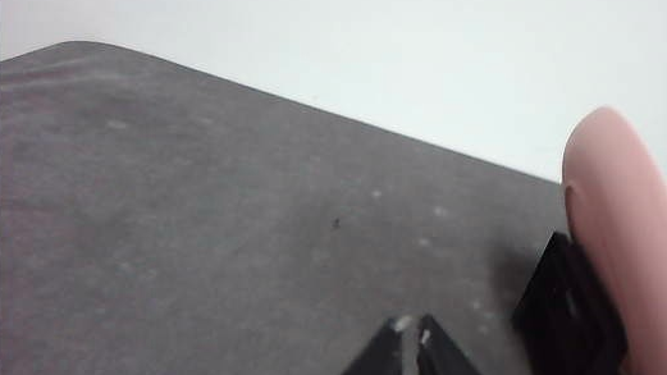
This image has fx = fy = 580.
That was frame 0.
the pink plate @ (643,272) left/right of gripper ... right
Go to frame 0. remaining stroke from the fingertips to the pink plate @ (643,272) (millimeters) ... 135
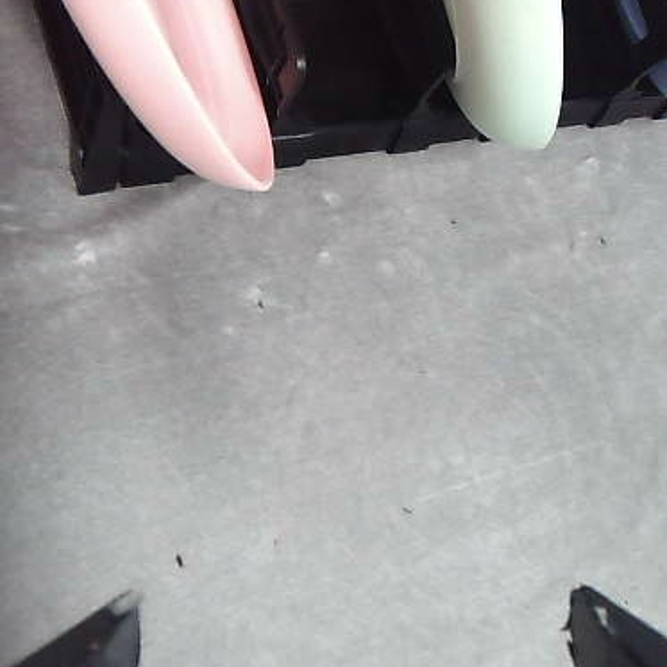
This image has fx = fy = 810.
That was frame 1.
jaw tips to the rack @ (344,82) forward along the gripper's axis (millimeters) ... 331
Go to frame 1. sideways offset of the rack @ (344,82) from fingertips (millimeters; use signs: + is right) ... -7
